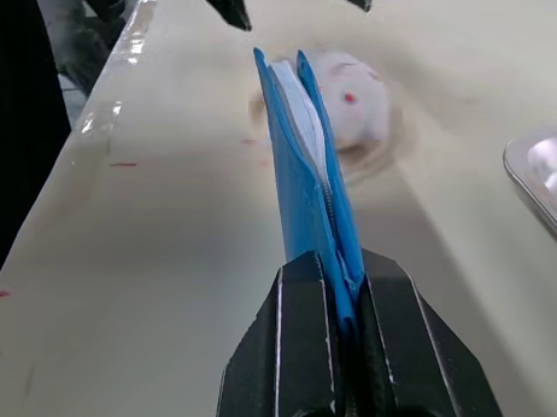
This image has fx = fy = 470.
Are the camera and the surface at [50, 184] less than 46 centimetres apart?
Yes
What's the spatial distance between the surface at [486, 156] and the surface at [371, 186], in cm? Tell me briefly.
Just about 7.9 centimetres.
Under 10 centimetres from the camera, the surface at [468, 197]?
No
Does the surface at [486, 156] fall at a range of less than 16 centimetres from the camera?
No
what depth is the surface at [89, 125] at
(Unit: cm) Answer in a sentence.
It's 36.8 centimetres away.
